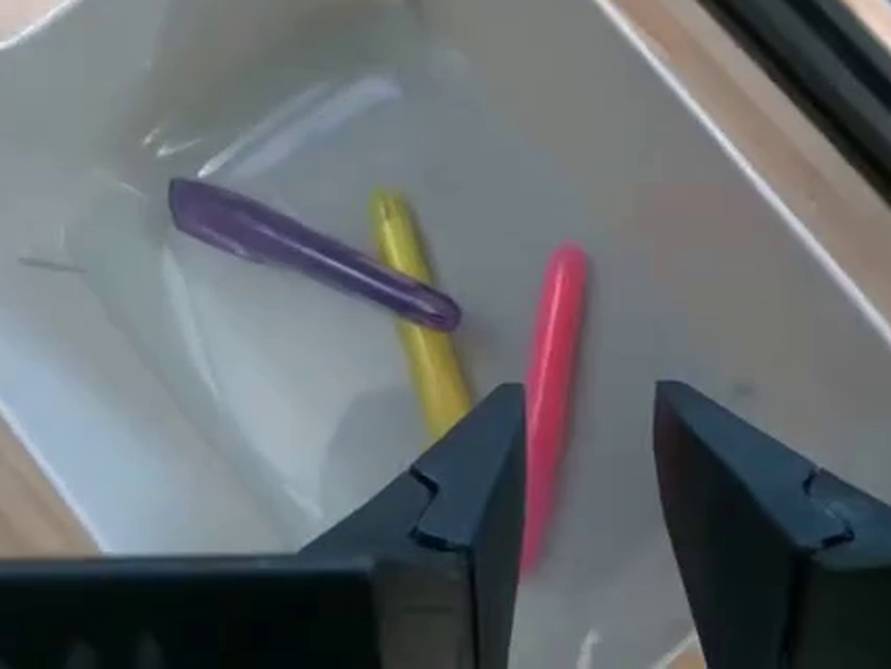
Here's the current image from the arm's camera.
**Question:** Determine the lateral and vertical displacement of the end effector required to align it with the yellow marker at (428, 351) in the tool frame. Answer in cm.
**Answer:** 3.8 to the left, 2.2 down

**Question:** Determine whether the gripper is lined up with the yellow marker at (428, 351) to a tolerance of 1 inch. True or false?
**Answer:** false

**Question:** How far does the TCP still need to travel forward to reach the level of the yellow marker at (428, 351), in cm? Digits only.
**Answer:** 6.7

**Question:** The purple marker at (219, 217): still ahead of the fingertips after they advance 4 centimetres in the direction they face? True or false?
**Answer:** true

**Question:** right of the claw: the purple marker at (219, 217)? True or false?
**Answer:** false

